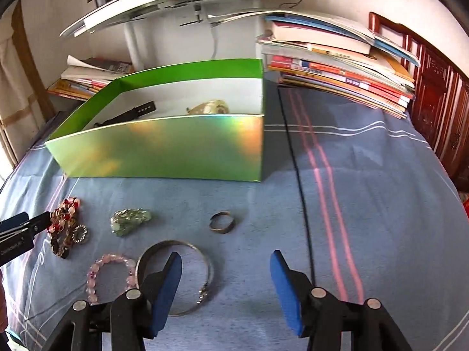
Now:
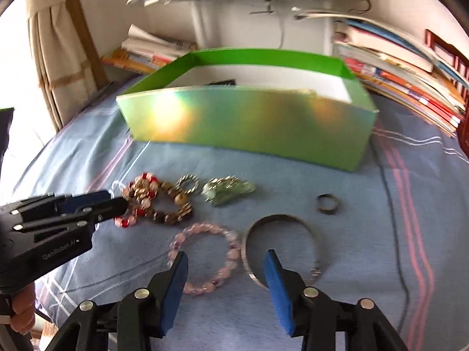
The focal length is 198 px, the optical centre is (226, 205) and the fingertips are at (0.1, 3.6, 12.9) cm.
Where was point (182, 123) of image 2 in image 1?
[96, 160]
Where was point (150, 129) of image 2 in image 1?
[76, 167]
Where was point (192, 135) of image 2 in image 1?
[108, 168]
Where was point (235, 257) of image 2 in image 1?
[132, 283]
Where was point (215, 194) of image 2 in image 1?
[119, 226]
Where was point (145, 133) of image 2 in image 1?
[74, 170]
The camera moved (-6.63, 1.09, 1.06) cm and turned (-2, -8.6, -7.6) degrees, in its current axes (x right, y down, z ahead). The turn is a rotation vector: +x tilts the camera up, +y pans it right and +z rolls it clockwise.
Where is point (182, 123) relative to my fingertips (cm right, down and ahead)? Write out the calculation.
In image 1: (96, 160)
Lens distortion: too large to triangulate
Estimated depth ≈ 19.6 cm
Right of the camera ≈ -4.8 cm
Down from the camera ≈ -8.8 cm
From the fingertips = (right, down, depth) - fingertips = (-4.8, -8.8, 19.6) - (0.1, 3.6, 12.9) = (-4.9, -12.4, 6.7) cm
Between the fingers? no
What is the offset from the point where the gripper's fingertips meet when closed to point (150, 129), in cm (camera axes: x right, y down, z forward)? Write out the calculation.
In image 1: (76, 167)
Lens distortion: too large to triangulate
Estimated depth ≈ 21.8 cm
Right of the camera ≈ -9.4 cm
Down from the camera ≈ -9.3 cm
From the fingertips = (right, down, depth) - fingertips = (-9.4, -9.3, 21.8) - (0.1, 3.6, 12.9) = (-9.5, -12.9, 8.9) cm
Between the fingers? no
